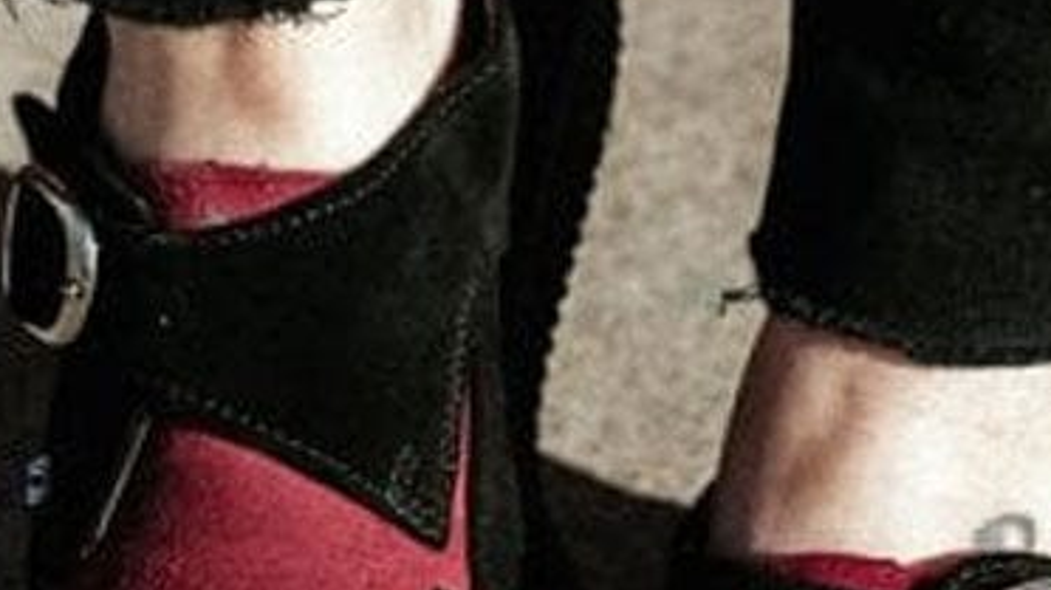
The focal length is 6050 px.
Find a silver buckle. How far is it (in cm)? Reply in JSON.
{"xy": [46, 258], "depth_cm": 100.4}
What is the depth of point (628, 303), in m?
1.21
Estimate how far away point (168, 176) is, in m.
0.99
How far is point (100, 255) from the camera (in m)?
0.99
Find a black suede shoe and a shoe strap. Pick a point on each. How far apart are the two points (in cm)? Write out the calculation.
Black suede shoe: pixel (329, 577), depth ≈ 99.3 cm
Shoe strap: pixel (286, 280), depth ≈ 98.5 cm
Gap across the image ≈ 4.9 cm
Depth gap = 99.3 - 98.5 = 0.8 cm
Straight-line distance = √(gap across the image² + depth gap²) = √(4.9² + 0.8²) = 5.0 cm
